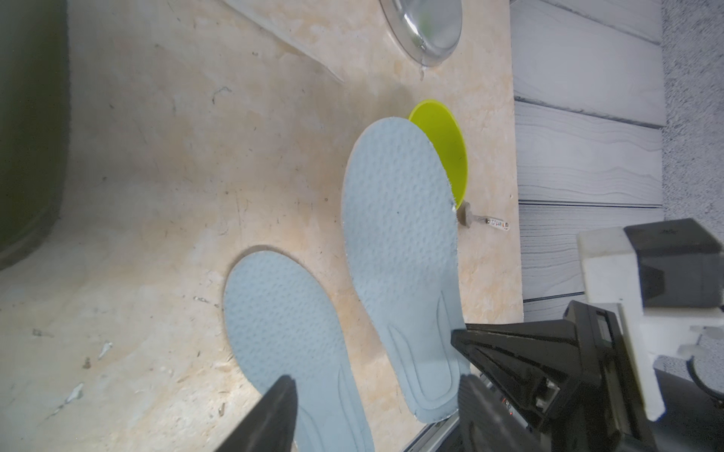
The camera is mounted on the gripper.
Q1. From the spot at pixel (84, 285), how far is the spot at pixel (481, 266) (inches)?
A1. 18.4 inches

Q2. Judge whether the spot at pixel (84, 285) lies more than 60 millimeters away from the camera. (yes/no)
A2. yes

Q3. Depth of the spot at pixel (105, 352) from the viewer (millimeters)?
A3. 140 millimeters

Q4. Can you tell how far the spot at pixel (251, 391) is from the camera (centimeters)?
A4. 19.1 centimeters

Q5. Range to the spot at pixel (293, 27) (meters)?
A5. 0.213 meters

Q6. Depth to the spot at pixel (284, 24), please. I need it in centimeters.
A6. 20.8 centimeters

